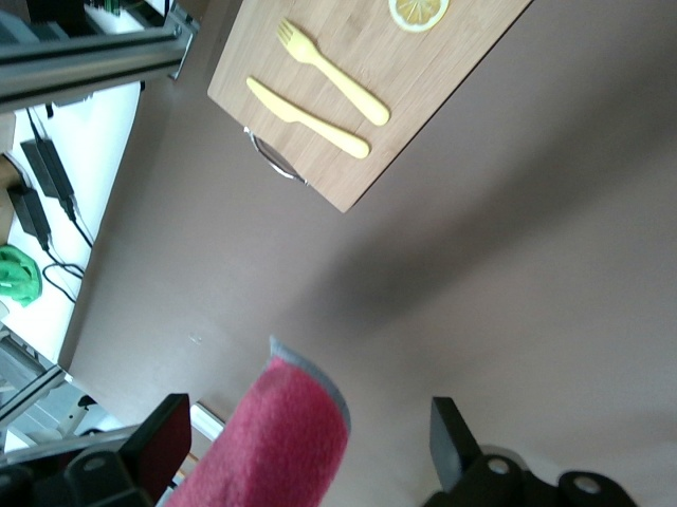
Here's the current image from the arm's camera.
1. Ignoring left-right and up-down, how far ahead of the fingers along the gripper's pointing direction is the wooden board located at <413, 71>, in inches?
11.2 inches more.
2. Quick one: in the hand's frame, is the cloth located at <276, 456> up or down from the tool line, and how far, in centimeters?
Shift 3.9 centimeters down.
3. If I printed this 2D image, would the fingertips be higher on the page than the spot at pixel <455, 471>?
Yes.
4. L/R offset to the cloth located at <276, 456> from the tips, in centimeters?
Close to 2.0 centimeters left.
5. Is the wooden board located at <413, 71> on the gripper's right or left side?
Right, judging by the image.
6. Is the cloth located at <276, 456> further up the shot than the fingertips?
No.
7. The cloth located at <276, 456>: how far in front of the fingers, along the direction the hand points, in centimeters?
I'd say 2.5 centimeters.
